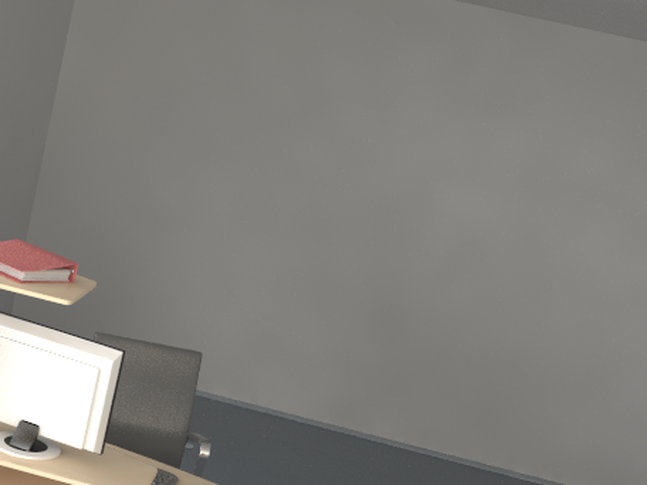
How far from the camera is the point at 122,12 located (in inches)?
332

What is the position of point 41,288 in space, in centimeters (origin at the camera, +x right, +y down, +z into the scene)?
(-93, 15, 409)

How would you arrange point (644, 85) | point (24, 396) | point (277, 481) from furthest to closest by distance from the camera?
point (644, 85) → point (277, 481) → point (24, 396)

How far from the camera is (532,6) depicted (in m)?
7.50

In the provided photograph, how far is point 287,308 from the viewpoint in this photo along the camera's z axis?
28.3ft

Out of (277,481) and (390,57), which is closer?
(277,481)

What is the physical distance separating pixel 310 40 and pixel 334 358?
2.16 meters

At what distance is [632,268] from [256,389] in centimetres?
262

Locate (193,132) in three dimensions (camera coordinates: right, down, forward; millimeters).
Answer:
(-883, -747, 8516)

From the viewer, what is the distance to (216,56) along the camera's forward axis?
8447 millimetres

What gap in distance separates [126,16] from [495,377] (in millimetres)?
3484

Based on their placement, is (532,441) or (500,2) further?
(532,441)

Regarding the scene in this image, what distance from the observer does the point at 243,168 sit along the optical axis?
853 cm

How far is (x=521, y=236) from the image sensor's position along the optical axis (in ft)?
27.9

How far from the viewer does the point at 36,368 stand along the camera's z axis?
4245mm

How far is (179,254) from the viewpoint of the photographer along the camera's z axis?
339 inches

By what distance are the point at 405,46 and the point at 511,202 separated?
1245 millimetres

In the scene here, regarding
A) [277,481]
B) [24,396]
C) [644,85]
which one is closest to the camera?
[24,396]

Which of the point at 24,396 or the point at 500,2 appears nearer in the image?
the point at 24,396

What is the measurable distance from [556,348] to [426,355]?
856 millimetres

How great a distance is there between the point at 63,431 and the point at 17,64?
12.4 ft

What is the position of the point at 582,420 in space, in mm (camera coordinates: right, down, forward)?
(1717, 1193, 8649)

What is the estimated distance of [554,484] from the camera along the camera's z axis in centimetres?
868
